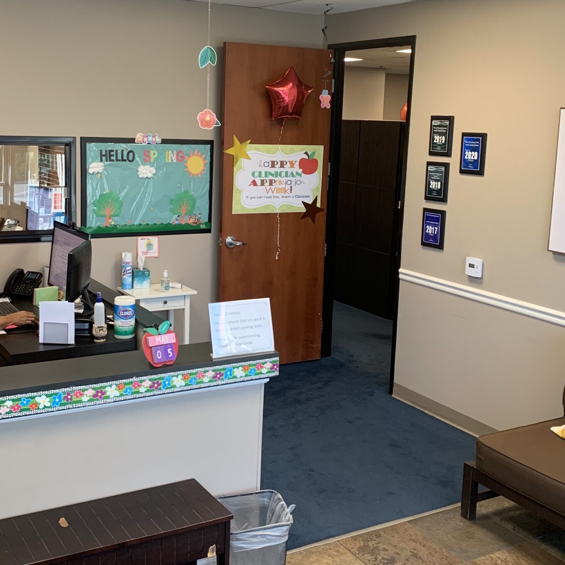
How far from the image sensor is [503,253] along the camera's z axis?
4.29m

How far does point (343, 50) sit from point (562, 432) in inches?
123

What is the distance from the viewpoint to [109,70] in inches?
186

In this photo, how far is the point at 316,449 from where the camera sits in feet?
14.0

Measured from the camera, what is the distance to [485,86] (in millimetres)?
4304

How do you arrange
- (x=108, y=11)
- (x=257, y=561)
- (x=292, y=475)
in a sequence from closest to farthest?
(x=257, y=561), (x=292, y=475), (x=108, y=11)

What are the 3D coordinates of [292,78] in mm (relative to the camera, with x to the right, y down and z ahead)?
(69, -1405, 5190)

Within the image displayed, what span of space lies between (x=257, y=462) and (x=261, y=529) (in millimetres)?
309

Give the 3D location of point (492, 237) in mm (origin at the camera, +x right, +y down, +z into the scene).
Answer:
(1189, -258, 4348)

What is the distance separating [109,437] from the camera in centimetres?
267

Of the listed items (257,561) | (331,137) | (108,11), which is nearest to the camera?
(257,561)

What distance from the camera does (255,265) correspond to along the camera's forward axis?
5.39 m

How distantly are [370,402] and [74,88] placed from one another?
275 cm

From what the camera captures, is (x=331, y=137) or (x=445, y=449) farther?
(x=331, y=137)

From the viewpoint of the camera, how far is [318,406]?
16.1 feet

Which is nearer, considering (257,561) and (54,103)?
(257,561)

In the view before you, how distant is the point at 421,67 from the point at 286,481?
2618 millimetres

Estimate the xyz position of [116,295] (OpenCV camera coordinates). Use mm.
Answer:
(-1004, 77, 4584)

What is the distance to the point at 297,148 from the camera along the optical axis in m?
5.39

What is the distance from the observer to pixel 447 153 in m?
4.58

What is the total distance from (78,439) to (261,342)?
0.75 metres

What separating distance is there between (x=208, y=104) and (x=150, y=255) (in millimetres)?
1103
